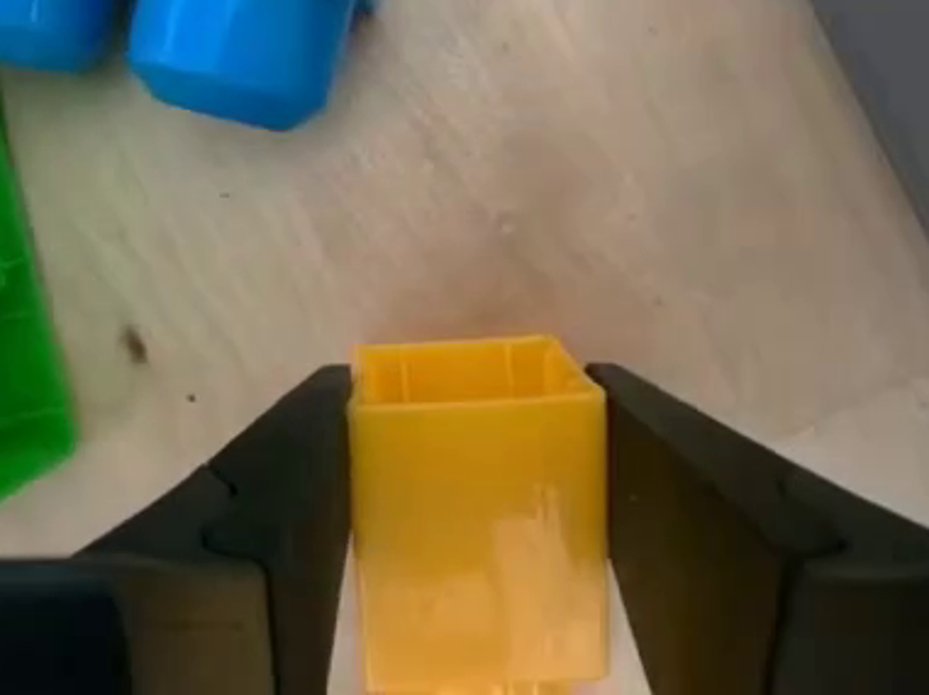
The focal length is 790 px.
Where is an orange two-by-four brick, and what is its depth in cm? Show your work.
Position in the image: (474, 413)
Edges: (355, 519), (604, 509)
Apparent span = sqrt((604 - 355)^2 + (519 - 509)^2) = 249 px
Real span: about 2.9 cm
Distance from the camera = focal length * real span / apparent span = 790 * 2.9 / 249 = 9.2 cm
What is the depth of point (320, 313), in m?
0.122
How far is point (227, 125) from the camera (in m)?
0.120
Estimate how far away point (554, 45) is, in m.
0.117
